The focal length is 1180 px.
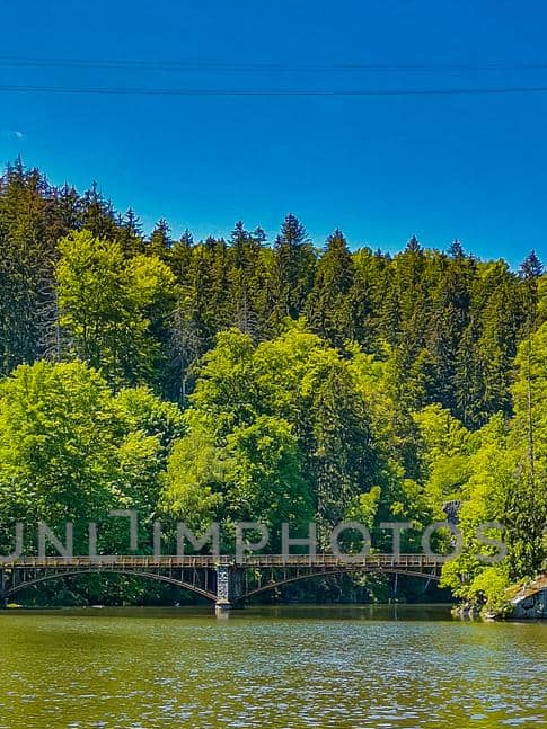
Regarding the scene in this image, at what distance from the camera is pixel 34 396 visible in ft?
248

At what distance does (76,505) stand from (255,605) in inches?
515

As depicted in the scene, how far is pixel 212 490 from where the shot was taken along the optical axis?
7933 centimetres

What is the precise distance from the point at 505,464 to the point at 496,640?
2506 cm

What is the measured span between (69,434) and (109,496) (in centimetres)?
497

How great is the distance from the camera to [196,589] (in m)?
69.4

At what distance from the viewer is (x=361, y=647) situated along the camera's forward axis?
35416 millimetres

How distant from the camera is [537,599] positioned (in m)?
53.2

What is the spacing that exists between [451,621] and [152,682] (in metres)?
32.8

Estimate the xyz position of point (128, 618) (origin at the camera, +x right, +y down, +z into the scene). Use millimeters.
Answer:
(-7114, 12403, 56636)

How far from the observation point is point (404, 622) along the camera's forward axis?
53079mm

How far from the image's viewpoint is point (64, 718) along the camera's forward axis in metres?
18.6

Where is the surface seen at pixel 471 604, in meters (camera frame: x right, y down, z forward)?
(9.84, 11.91, 57.77)

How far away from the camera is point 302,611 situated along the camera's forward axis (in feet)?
219

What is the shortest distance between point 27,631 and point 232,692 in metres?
22.4

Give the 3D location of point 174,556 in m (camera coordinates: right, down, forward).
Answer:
(-6.69, 12.95, 78.69)

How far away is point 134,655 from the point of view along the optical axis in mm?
31956
